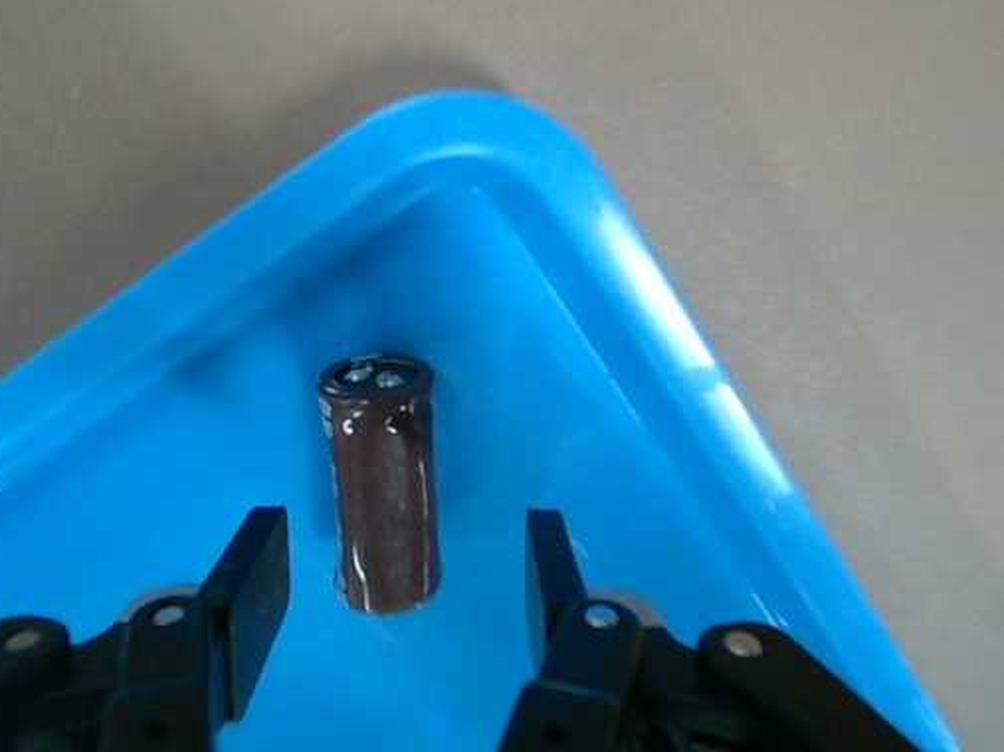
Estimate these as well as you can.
length of the dark brown capacitor: 6.6 centimetres.
the dark brown capacitor width (real): 2.4 centimetres.
